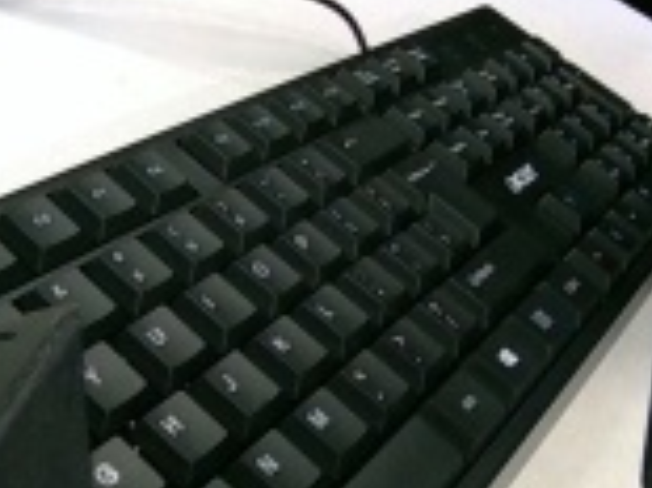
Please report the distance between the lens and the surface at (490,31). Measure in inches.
Roughly 16in from the viewpoint.

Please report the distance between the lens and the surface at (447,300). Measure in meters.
I'd estimate 0.25m.

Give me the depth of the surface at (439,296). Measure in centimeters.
Looks like 25cm.

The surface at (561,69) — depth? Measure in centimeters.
Maybe 40cm.

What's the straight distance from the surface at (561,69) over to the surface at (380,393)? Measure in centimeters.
Roughly 23cm in a straight line.

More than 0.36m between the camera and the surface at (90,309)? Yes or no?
No.

